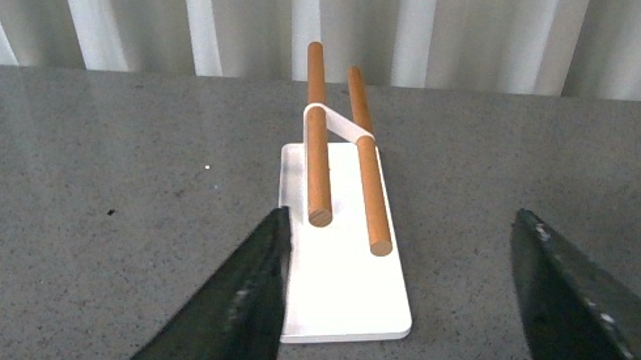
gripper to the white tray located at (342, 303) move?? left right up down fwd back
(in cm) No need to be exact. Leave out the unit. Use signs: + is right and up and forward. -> (-1, -26, +20)
